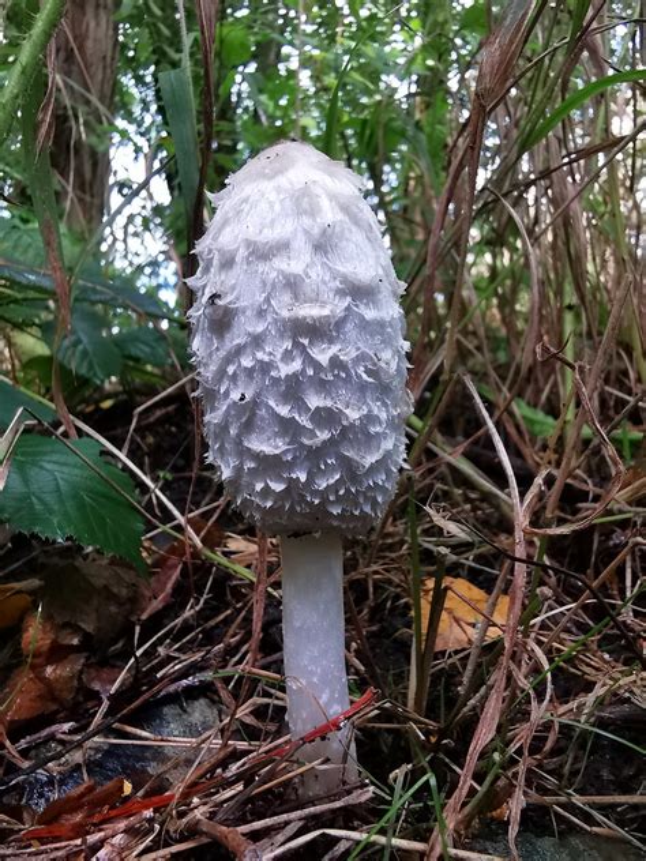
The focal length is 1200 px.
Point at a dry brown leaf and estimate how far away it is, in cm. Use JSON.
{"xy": [462, 613], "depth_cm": 43.9}
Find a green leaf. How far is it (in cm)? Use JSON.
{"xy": [183, 131], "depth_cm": 38.9}
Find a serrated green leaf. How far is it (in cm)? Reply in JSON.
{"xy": [89, 346], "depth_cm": 54.6}
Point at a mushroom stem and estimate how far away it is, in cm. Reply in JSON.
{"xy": [316, 655], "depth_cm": 36.6}
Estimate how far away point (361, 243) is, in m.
0.337
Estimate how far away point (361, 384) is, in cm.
33.6
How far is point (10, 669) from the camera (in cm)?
40.5
